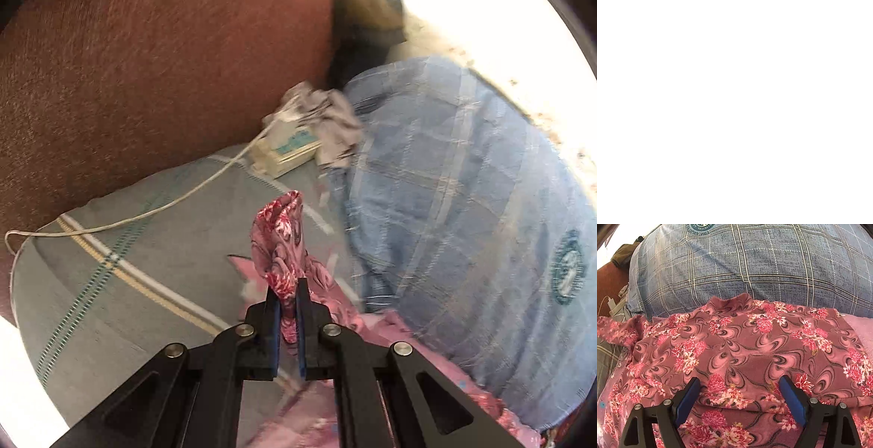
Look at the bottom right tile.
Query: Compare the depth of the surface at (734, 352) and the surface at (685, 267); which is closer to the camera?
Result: Checking the surface at (734, 352) against the surface at (685, 267), the one with less depth is the surface at (734, 352).
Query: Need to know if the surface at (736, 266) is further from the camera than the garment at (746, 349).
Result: yes
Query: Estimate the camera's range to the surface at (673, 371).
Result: Looking through the camera, the surface at (673, 371) is about 13 cm away.
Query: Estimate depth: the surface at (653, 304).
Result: The distance between the lens and the surface at (653, 304) is 37 cm.
